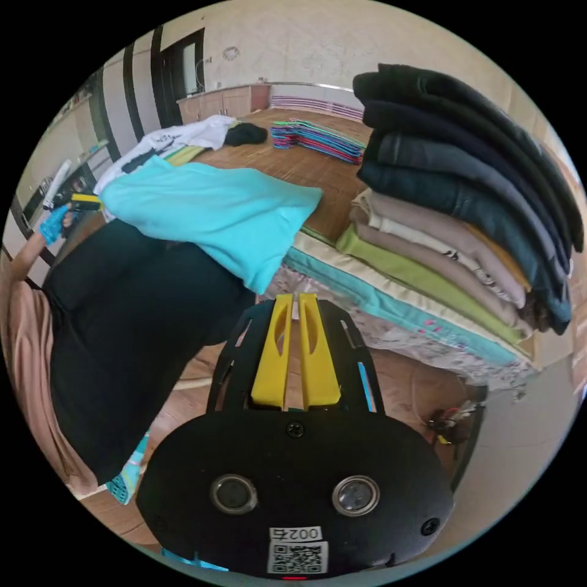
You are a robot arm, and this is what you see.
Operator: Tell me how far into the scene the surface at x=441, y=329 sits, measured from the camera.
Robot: 326 millimeters
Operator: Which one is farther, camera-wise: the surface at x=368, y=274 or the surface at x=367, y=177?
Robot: the surface at x=368, y=274
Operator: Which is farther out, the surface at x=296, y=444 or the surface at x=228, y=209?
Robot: the surface at x=228, y=209
